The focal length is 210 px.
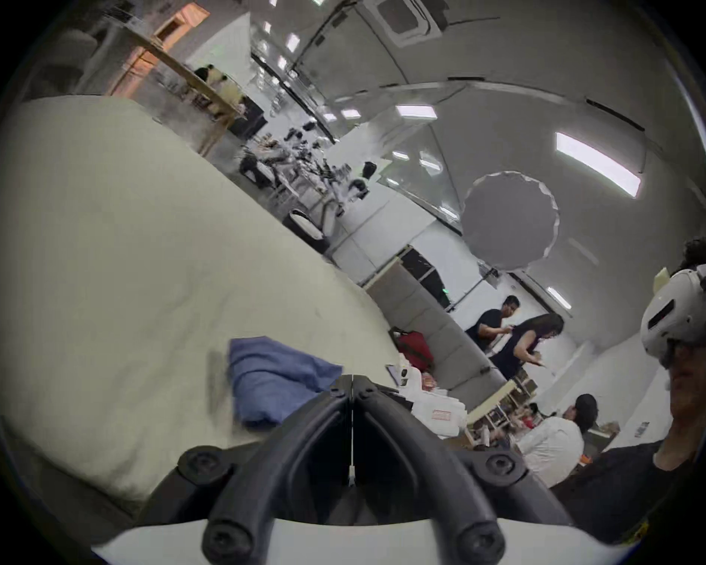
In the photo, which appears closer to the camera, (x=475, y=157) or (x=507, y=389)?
(x=507, y=389)

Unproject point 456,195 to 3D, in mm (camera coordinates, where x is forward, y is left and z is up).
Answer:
(7774, -4359, 3664)

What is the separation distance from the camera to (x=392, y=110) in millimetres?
4855

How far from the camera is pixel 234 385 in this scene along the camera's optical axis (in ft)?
0.754

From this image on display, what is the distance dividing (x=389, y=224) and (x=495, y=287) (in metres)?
4.794

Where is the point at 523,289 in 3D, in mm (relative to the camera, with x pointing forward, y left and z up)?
(5275, -5349, -193)

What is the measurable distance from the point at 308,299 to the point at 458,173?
8187 millimetres

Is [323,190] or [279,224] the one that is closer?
[279,224]

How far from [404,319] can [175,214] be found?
127.9 centimetres

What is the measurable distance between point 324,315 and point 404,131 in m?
6.850

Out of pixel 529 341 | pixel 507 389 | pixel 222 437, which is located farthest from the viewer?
pixel 529 341

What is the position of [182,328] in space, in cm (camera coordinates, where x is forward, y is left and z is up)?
(22.7, 23.5, -6.3)

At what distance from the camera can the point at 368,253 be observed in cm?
343.2

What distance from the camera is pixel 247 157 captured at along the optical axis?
291.0 cm

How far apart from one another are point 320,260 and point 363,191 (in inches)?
68.65

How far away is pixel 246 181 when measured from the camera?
2968 millimetres

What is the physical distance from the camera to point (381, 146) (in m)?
5.480

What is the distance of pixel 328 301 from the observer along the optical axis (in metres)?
0.812

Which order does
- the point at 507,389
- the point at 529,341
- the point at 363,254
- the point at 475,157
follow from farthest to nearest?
the point at 475,157 > the point at 363,254 > the point at 529,341 > the point at 507,389

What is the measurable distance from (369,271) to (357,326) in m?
2.433

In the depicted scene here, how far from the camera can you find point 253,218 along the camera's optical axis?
2.576 feet

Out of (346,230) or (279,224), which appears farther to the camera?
(346,230)

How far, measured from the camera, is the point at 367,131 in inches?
201.98
